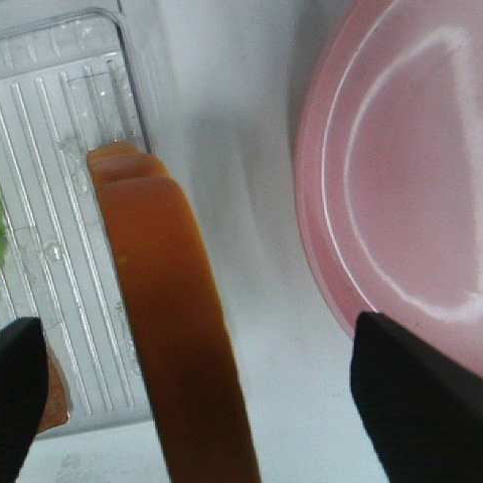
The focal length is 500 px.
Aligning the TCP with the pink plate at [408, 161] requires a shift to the right.
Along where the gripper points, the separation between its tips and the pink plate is 0.104 meters.
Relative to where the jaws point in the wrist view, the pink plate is 0.020 meters up.
